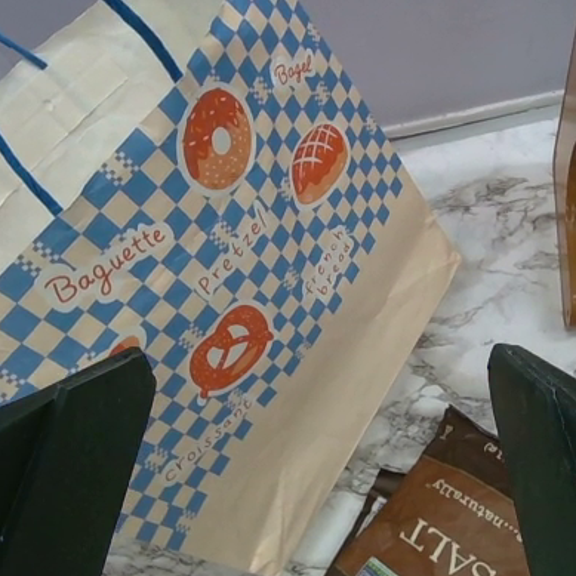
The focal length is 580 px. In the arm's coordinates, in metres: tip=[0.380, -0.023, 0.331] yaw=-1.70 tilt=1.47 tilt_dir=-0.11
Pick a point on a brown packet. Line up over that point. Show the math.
Brown packet: pixel (433, 563)
Where the gripper would land: (408, 548)
Gap right in the image ~ 0.015 m
Gap up in the image ~ -0.010 m
Image right, in the arm's axes = (cos(yaw), sin(yaw)) = (cos(-1.70), sin(-1.70)) = (-0.129, -0.992)
Image up, in the arm's axes = (-sin(yaw), cos(yaw)) = (0.992, -0.129)
Move = gap right * image right + gap up * image up = 0.015 * (-0.129, -0.992) + (-0.010) * (0.992, -0.129) = (-0.012, -0.014) m
New position = tip + move = (0.380, -0.023) + (-0.012, -0.014) = (0.368, -0.037) m
Distance to move = sqrt((-0.012)**2 + (-0.014)**2) = 0.018 m
Already lined up (within 0.02 m)? 0.018 < 0.02, so yes
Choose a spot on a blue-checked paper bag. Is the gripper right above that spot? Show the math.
Blue-checked paper bag: pixel (255, 240)
Where the gripper would land: (408, 548)
Gap right in the image ~ -0.054 m
Gap up in the image ~ 0.116 m
Image right, in the arm's axes = (cos(yaw), sin(yaw)) = (cos(-1.70), sin(-1.70)) = (-0.129, -0.992)
Image up, in the arm's axes = (-sin(yaw), cos(yaw)) = (0.992, -0.129)
Move = gap right * image right + gap up * image up = -0.054 * (-0.129, -0.992) + 0.116 * (0.992, -0.129) = (0.122, 0.039) m
New position = tip + move = (0.380, -0.023) + (0.122, 0.039) = (0.502, 0.016) m
Distance to move = sqrt(0.122**2 + 0.039**2) = 0.128 m
Lined up (within 0.02 m)? 0.128 >= 0.02, so no
